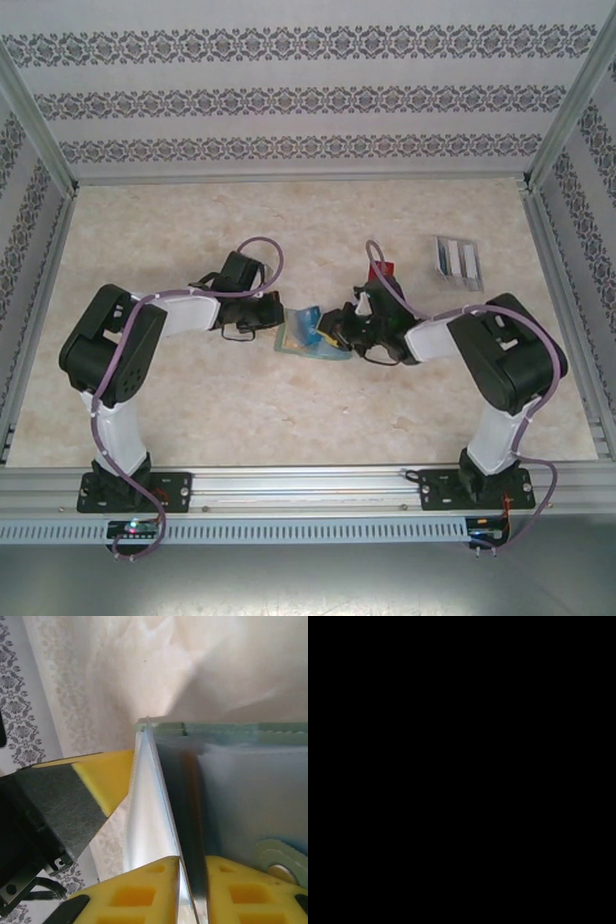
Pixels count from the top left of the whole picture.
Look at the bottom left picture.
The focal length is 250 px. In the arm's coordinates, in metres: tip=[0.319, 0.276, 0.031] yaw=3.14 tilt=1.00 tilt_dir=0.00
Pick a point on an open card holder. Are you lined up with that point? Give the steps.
Open card holder: pixel (294, 730)
Spot straight below the gripper: (223, 852)
Error right in the image ≈ 0.017 m
Error up in the image ≈ 0.054 m
Image right, in the arm's axes = (cos(yaw), sin(yaw)) = (cos(3.14), sin(3.14)) = (-1.000, 0.002)
Image up, in the arm's axes = (-sin(yaw), cos(yaw)) = (-0.002, -1.000)
Move = error right · image right + error up · image up = 0.017 · (-1.000, 0.002) + 0.054 · (-0.002, -1.000) = (-0.017, -0.054) m
Target = tip + move = (0.319, 0.276) + (-0.017, -0.054) = (0.302, 0.222) m
Length of the move = √((-0.017)² + (-0.054)²) = 0.057 m
Lined up (within 0.02 m)? 0.057 ≥ 0.02, so no
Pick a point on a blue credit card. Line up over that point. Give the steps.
Blue credit card: pixel (154, 808)
Spot straight below the gripper: (223, 852)
Error right in the image ≈ -0.055 m
Error up in the image ≈ -0.008 m (as if seen from straight overhead; perspective puts the point's pixel above the landing spot)
Image right, in the arm's axes = (cos(yaw), sin(yaw)) = (cos(3.14), sin(3.14)) = (-1.000, 0.002)
Image up, in the arm's axes = (-sin(yaw), cos(yaw)) = (-0.002, -1.000)
Move = error right · image right + error up · image up = -0.055 · (-1.000, 0.002) + (-0.008) · (-0.002, -1.000) = (0.055, 0.008) m
Target = tip + move = (0.319, 0.276) + (0.055, 0.008) = (0.374, 0.284) m
Length of the move = √(0.055² + 0.008²) = 0.056 m
Lined up before the move (within 0.02 m)? 0.056 ≥ 0.02, so no
